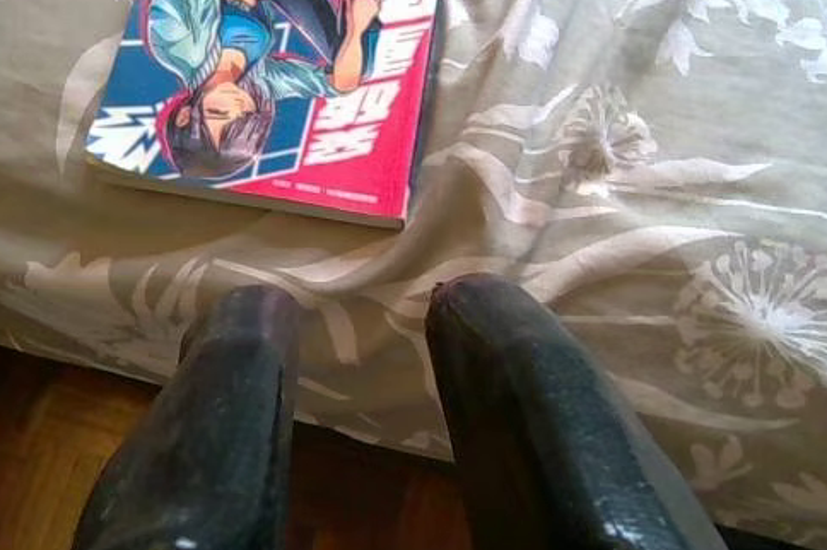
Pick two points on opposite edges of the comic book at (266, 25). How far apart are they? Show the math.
True size ≈ 14.6 cm
Opposite edges: (134, 4), (429, 51)
Apparent size = √((429 − 134)² + (51 − 4)²) = 299 px
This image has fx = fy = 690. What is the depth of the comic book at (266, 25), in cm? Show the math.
Distance = focal length × true size / apparent size = 690 × 14.6 / 299 = 33.7 cm
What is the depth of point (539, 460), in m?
0.062
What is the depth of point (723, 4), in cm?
37.0
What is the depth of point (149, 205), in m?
0.320
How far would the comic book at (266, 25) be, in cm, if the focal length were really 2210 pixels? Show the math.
Distance = focal length × true size / apparent size = 2210 × 14.6 / 299 = 107.9 cm
